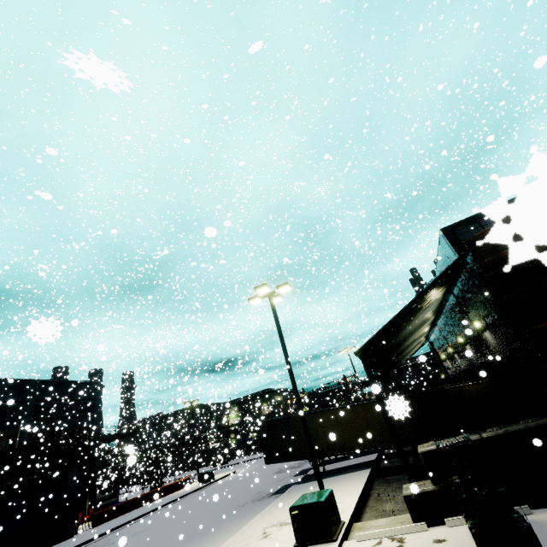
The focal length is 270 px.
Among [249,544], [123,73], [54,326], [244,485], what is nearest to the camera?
[123,73]

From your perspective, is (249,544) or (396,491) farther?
(396,491)

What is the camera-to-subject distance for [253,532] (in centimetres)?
1152

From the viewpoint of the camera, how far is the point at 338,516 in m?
9.78

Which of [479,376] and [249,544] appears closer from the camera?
[249,544]

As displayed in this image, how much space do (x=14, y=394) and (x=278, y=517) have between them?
32571mm

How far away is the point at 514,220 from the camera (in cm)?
44

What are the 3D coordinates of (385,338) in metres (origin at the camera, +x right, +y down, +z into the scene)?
(5.16, 2.99, 12.66)

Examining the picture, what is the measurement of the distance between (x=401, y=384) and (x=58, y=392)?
72.2 m

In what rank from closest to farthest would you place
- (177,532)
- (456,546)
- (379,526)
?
(456,546) → (379,526) → (177,532)

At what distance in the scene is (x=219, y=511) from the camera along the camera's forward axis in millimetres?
18219

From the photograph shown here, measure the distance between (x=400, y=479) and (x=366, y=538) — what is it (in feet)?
28.6

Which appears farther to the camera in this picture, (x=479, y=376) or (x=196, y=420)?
(x=196, y=420)

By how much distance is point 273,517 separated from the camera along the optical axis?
41.9 ft

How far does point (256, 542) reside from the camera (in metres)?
10.4

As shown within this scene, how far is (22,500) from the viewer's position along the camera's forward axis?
2105cm

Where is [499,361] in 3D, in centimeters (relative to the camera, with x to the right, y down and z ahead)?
(1193, 467, 1443)

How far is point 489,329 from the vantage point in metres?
13.4

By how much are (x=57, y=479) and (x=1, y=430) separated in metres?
9.80

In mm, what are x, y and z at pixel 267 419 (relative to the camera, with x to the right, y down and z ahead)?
(-413, 10831, 20328)

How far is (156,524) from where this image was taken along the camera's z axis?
1975 cm

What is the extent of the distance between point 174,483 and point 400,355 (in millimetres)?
30752

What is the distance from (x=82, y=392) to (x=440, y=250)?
19809 mm
